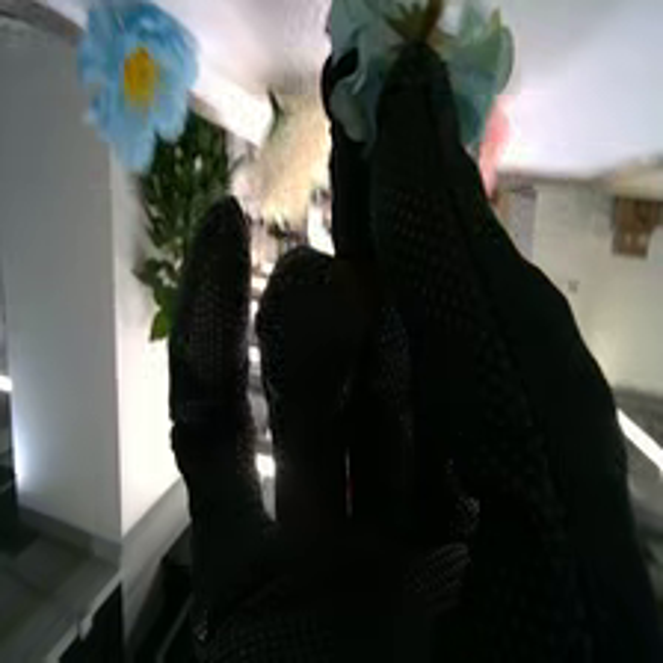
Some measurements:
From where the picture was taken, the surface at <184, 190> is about 103.2 in away.
